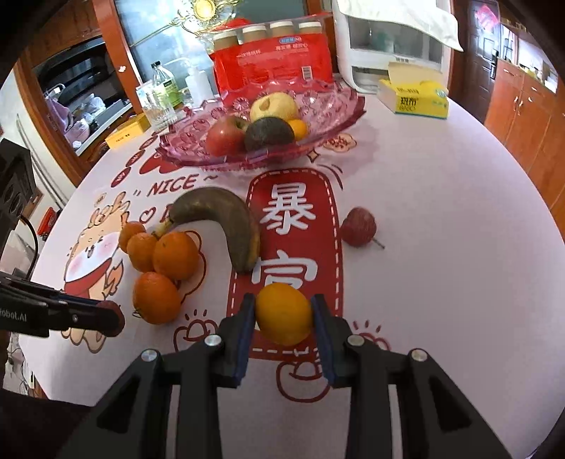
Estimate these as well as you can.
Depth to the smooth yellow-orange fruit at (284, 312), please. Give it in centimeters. Around 10 cm.
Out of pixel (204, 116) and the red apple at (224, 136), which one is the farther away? Pixel (204, 116).
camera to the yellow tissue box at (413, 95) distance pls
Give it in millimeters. Around 277 mm.
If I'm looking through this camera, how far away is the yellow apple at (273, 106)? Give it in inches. Around 10 in.
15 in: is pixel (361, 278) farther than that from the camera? No.
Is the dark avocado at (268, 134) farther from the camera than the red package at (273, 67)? No.
